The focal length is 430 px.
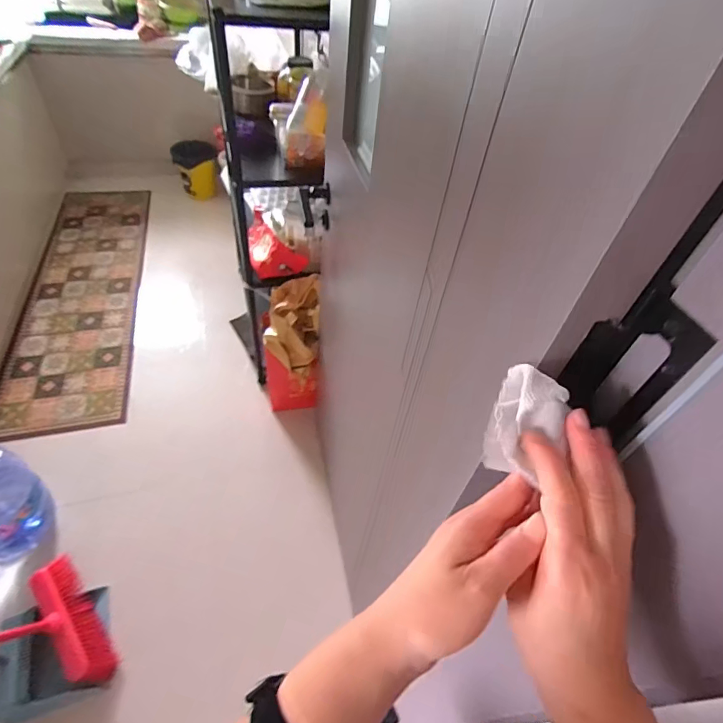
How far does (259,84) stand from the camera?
1531 mm

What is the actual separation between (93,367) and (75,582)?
909 millimetres

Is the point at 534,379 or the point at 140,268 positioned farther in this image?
the point at 140,268

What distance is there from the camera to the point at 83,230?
7.810ft

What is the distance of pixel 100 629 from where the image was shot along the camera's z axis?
1.263 metres

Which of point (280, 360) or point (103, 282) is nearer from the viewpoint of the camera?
point (280, 360)

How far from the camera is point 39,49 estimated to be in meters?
2.071

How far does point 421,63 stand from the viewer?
50.3 centimetres

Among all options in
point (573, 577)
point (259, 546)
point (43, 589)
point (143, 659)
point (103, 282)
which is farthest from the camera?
point (103, 282)

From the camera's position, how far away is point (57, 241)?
7.464 ft

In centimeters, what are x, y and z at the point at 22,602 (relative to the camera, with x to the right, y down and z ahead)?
(-107.7, 76.3, 138.7)

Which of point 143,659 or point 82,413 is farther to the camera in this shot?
point 82,413

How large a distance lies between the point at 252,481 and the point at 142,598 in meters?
0.564

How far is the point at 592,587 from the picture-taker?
0.241 meters

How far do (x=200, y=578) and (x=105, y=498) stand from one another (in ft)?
1.420

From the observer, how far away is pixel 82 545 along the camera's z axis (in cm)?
139.2

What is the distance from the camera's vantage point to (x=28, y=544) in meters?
1.405

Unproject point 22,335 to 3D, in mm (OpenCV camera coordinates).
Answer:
(-1530, -116, 1964)

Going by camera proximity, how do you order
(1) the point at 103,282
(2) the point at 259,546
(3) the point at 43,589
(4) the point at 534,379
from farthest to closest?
(1) the point at 103,282
(2) the point at 259,546
(3) the point at 43,589
(4) the point at 534,379

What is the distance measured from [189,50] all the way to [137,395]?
4.681ft

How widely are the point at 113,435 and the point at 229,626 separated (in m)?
0.885

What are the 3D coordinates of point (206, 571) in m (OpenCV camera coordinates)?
(-0.557, 0.753, 1.570)

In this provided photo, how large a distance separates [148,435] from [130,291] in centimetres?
77.4
